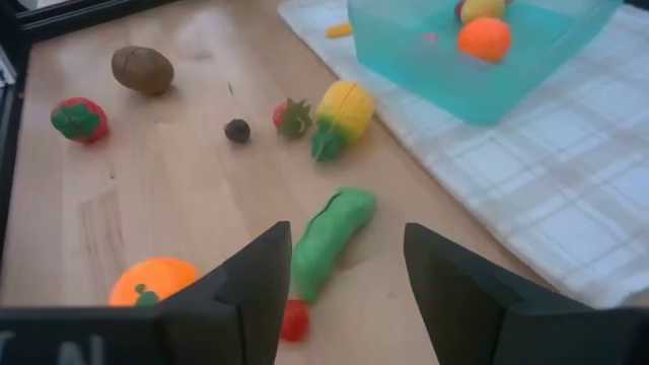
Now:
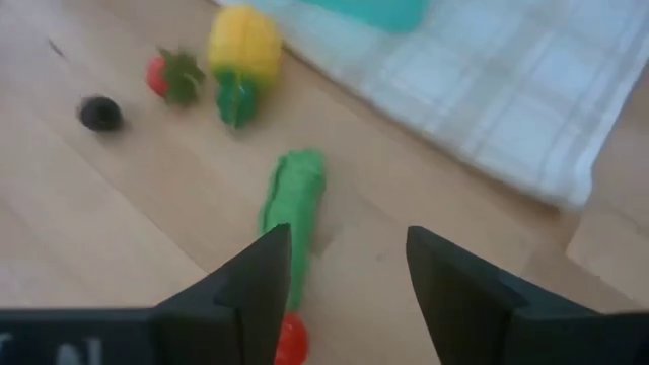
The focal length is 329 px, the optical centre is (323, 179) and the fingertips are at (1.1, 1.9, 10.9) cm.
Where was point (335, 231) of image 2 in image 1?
[363, 260]
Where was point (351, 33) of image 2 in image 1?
[434, 118]
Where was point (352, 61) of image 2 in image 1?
[427, 138]
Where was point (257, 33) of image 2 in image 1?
[354, 100]
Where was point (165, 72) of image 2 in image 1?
[286, 113]
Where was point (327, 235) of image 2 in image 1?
[356, 261]
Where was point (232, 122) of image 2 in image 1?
[316, 156]
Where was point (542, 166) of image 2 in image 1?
[582, 266]
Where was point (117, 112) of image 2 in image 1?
[248, 132]
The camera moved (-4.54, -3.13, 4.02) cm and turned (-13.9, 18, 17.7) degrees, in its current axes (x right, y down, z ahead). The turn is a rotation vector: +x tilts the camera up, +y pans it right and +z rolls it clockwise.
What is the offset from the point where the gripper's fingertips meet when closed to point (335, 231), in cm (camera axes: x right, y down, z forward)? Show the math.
In image 1: (363, 260)
Lens distortion: small
With the camera's turn undone = (363, 260) rotated by (13.9, -18, -17.7) degrees = (270, 180)
Parallax in x = 270 - 335 = -65 px
Pixels from centre = 270 - 323 = -53 px
Depth = (focal length × move right - pixels from centre × move ahead) / parallax = (329 × (-4.54) - (-53) × 4.02) / (-65) = (-1493.66 - (-213.06)) / (-65) = -1280.6 / (-65) = 19.7 cm
Right of the camera = (x - centre x) × depth / focal length = (335 - 323) × 19.7 / 329 = 0.7 cm
Down from the camera = (y - centre y) × depth / focal length = (231 - 179) × 19.7 / 329 = 3.1 cm
From the fingertips = (right, down, depth) - fingertips = (0.7, 3.1, 19.7) - (1.1, 1.9, 10.9) = (-0.4, 1.2, 8.8) cm
Between the fingers? no
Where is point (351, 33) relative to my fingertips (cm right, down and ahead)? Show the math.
In image 1: (434, 118)
Lens distortion: small
With the camera's turn undone = (434, 118) rotated by (13.9, -18, -17.7) degrees = (295, 18)
Parallax in x = 295 - 351 = -56 px
Pixels from centre = 295 - 323 = -28 px
Depth = (focal length × move right - pixels from centre × move ahead) / parallax = (329 × (-4.54) - (-28) × 4.02) / (-56) = (-1493.66 - (-112.56)) / (-56) = -1381.1 / (-56) = 24.7 cm
Right of the camera = (x - centre x) × depth / focal length = (351 - 323) × 24.7 / 329 = 2.1 cm
Down from the camera = (y - centre y) × depth / focal length = (33 - 179) × 24.7 / 329 = -11.0 cm
From the fingertips = (right, down, depth) - fingertips = (2.1, -11.0, 24.7) - (1.1, 1.9, 10.9) = (1.0, -12.9, 13.8) cm
Between the fingers? no
